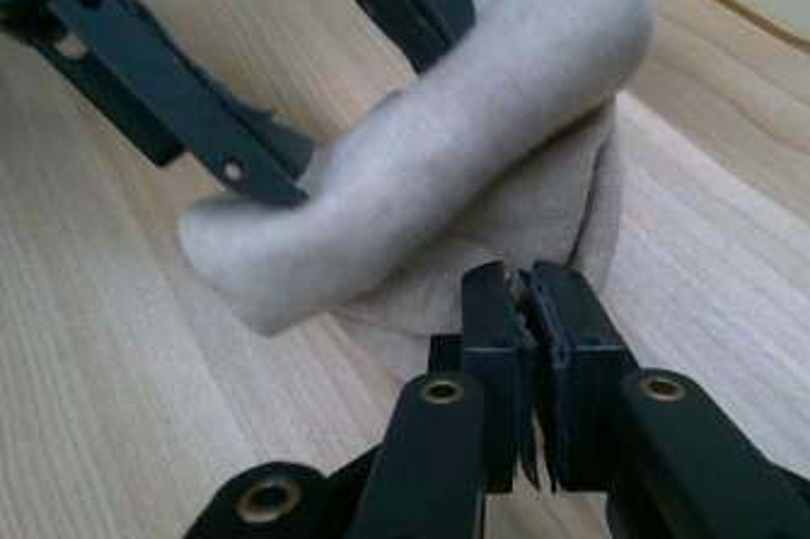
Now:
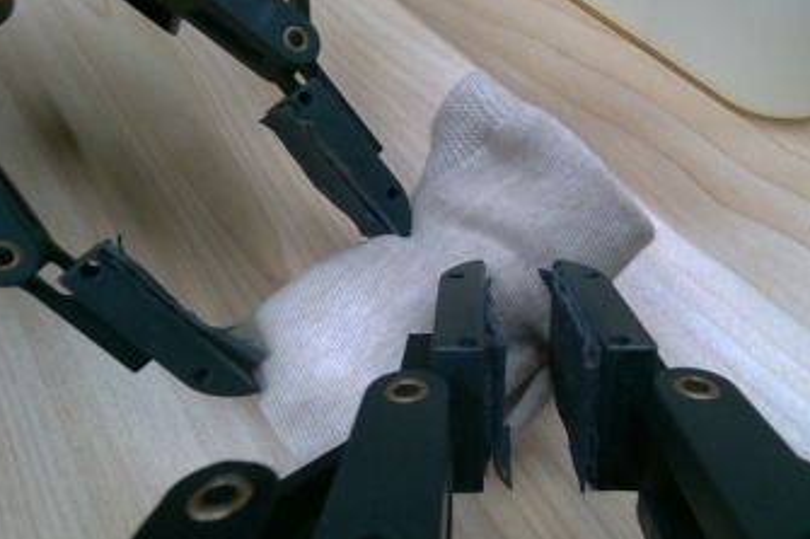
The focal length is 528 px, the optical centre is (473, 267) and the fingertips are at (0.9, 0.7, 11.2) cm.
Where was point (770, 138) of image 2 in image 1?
out of view
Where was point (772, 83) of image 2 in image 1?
out of view
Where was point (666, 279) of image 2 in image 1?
[712, 216]
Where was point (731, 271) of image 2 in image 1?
[785, 208]
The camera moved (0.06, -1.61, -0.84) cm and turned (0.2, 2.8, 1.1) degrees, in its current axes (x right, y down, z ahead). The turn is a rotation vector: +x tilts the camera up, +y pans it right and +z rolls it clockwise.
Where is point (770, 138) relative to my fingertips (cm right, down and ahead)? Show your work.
Same point in image 1: out of view, so can't triangulate
Depth ≈ 15.2 cm
Right of the camera = (x - centre x) · depth / focal length = (770 - 473) · 15.2 / 528 = 8.5 cm
Down from the camera = (y - centre y) · depth / focal length = (138 - 267) · 15.2 / 528 = -3.7 cm
Offset = (right, down, depth) - fingertips = (8.5, -3.7, 15.2) - (0.9, 0.7, 11.2) = (7.6, -4.4, 4.0) cm
Between the fingers? no
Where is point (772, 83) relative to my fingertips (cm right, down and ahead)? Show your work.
Same point in image 1: out of view, so can't triangulate
Depth ≈ 13.9 cm
Right of the camera = (x - centre x) · depth / focal length = (772 - 473) · 13.9 / 528 = 7.9 cm
Down from the camera = (y - centre y) · depth / focal length = (83 - 267) · 13.9 / 528 = -4.8 cm
Offset = (right, down, depth) - fingertips = (7.9, -4.8, 13.9) - (0.9, 0.7, 11.2) = (7.0, -5.5, 2.7) cm
Between the fingers? no
